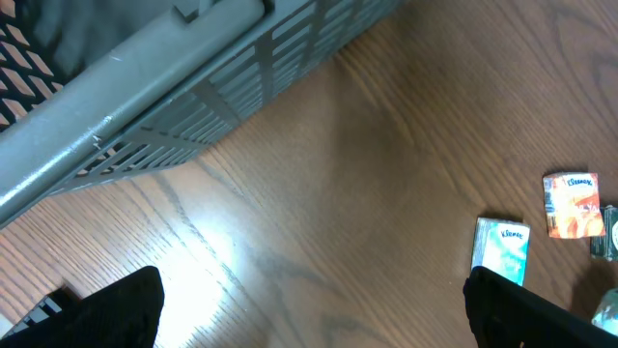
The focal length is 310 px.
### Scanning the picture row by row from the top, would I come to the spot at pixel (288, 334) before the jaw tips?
No.

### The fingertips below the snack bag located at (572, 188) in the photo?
Yes.

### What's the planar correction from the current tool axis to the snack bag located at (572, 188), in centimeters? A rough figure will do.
30 cm to the right, 10 cm down.

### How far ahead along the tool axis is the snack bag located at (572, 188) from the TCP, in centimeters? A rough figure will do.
About 24 cm.

